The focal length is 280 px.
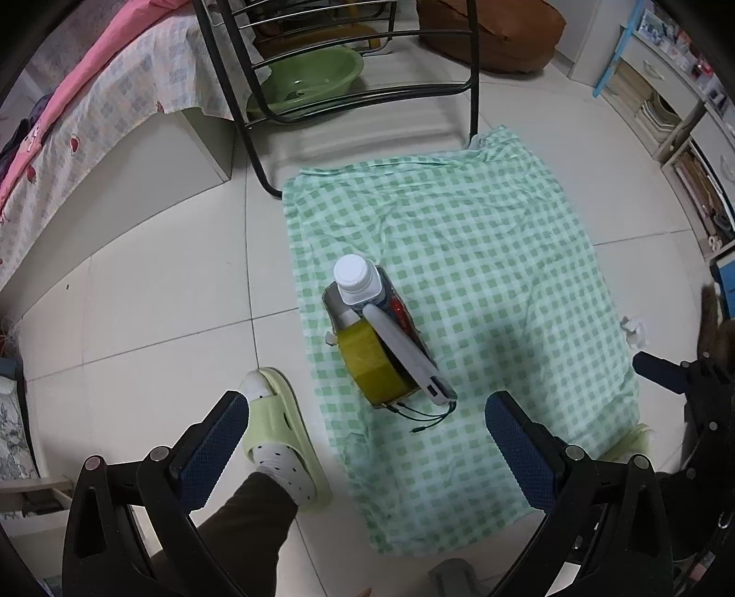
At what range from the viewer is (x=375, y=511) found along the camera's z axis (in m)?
0.372

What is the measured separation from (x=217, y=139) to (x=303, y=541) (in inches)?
32.66

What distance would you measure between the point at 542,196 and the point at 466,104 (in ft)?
1.123

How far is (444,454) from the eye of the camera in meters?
0.390

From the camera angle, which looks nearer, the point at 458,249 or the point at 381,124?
the point at 458,249

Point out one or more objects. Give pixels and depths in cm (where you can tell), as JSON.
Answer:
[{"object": "green slipper", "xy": [285, 436], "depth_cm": 36.1}, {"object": "green basin", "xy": [308, 83], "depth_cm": 61.0}, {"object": "green checked cloth", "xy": [483, 257], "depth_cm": 46.4}, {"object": "bed", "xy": [92, 115]}, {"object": "black metal chair", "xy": [349, 92]}, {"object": "yellow tape roll", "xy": [372, 363], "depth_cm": 31.8}]

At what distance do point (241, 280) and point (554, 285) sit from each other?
58.2 cm

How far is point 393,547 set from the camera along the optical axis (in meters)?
0.346

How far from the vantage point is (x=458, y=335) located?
0.436 metres

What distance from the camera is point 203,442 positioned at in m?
0.077

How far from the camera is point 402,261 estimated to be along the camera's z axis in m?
0.471

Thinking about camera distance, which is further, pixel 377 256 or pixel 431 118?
pixel 431 118

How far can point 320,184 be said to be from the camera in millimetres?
494

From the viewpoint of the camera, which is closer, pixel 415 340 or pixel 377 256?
pixel 415 340

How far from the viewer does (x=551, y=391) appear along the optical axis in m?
0.402

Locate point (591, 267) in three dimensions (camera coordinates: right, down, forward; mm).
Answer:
(462, -90, 442)

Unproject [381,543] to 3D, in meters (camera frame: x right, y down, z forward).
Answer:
(0.023, 0.383, 0.348)

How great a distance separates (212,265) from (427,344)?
0.432m
